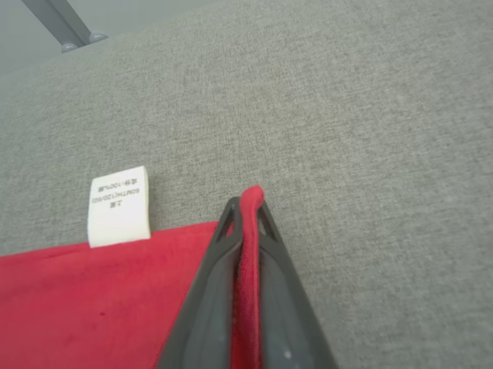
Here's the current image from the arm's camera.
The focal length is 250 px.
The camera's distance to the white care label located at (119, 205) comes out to 0.11 m.
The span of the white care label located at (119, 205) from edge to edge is 0.03 m.
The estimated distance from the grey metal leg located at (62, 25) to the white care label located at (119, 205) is 0.56 m.
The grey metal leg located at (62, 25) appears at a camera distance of 0.47 m.
